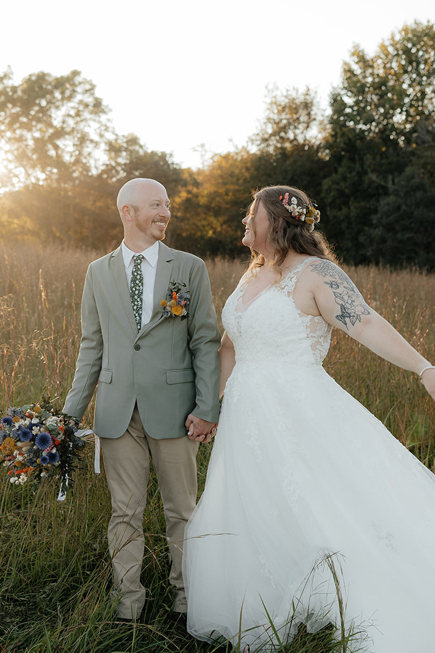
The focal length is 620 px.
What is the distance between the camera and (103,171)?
91.6ft

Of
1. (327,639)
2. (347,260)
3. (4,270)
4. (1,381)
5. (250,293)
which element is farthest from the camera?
(347,260)

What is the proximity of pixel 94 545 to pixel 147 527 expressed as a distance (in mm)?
324

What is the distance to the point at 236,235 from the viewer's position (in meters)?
25.3

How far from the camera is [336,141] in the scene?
1012 inches

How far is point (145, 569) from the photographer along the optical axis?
10.9 ft

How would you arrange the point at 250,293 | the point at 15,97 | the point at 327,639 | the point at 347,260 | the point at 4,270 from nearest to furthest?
1. the point at 327,639
2. the point at 250,293
3. the point at 4,270
4. the point at 347,260
5. the point at 15,97

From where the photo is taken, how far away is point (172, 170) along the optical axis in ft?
87.1

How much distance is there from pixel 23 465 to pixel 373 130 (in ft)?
84.0

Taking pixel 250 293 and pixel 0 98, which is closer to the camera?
pixel 250 293

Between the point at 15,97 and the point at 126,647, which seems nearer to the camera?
the point at 126,647

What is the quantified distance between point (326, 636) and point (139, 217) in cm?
203

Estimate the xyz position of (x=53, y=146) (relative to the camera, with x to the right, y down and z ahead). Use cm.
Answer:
(-839, -921, 3148)

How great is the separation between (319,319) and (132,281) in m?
0.94

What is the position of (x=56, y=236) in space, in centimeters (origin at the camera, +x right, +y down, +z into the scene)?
(-695, -391, 2666)

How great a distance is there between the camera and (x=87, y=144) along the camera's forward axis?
1251 inches

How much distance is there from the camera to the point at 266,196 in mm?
3137

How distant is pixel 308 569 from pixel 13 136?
32.4 m

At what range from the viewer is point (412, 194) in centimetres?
2140

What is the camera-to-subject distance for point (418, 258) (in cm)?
2096

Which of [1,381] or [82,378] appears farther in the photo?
[1,381]

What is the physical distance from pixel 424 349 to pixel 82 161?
91.9 ft

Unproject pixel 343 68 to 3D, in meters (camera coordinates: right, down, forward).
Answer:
(5.95, -12.17, 28.93)
